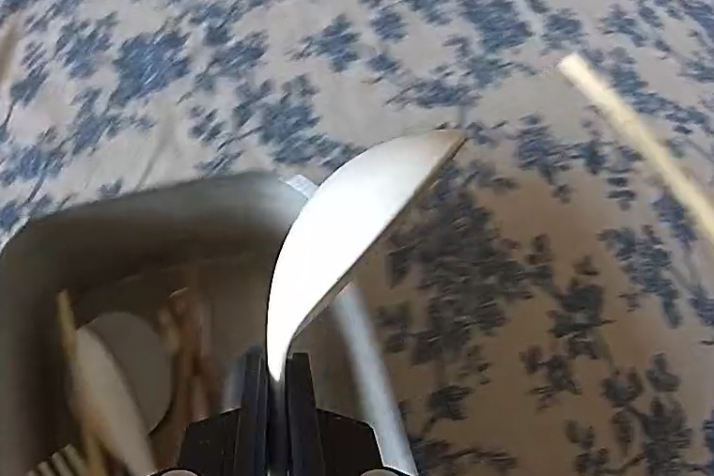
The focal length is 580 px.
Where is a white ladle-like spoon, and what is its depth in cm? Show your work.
Location: (369, 192)
Edges: (303, 207), (364, 254)
Apparent size = sqrt((364 - 303)^2 + (254 - 207)^2) = 77 px
Real size: about 1.5 cm
Depth = focal length * real size / apparent size = 580 * 1.5 / 77 = 11.3 cm
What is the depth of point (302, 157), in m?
0.285
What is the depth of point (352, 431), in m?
0.096
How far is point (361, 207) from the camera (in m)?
0.111
